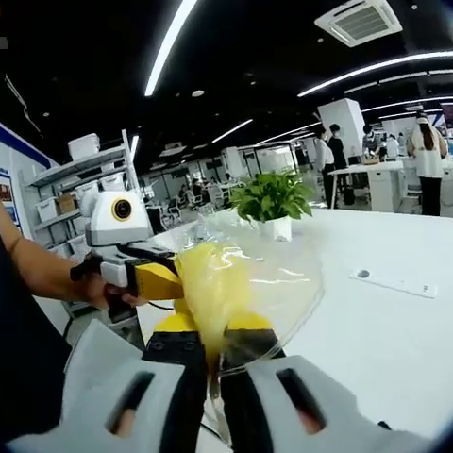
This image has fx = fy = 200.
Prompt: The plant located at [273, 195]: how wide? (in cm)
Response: 18.9 cm

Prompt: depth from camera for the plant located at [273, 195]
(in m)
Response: 0.783 m

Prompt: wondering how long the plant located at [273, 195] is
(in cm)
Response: 32.5 cm

